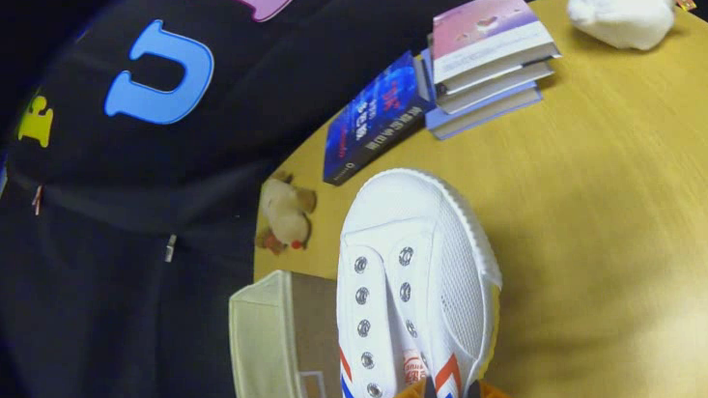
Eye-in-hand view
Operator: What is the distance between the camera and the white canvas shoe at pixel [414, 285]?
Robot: Roughly 136 mm.
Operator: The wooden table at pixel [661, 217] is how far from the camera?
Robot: Maybe 188 mm.
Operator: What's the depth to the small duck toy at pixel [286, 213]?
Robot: 651 mm or so.
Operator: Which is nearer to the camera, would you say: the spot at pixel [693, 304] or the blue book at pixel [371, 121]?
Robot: The spot at pixel [693, 304] is closest.
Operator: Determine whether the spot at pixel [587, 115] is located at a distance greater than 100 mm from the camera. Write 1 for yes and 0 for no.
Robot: 1
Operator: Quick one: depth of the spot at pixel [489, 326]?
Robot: Depth: 116 mm.
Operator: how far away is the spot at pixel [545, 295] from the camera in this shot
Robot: Somewhere near 254 mm.
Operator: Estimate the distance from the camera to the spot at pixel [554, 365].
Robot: Looks like 214 mm.
